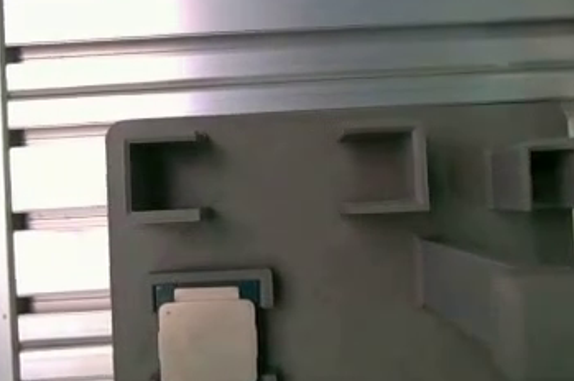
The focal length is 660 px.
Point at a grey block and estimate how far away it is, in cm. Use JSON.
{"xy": [541, 317], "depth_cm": 16.6}
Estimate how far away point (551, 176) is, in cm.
29.0
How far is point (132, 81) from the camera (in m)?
0.313
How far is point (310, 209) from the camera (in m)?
0.305
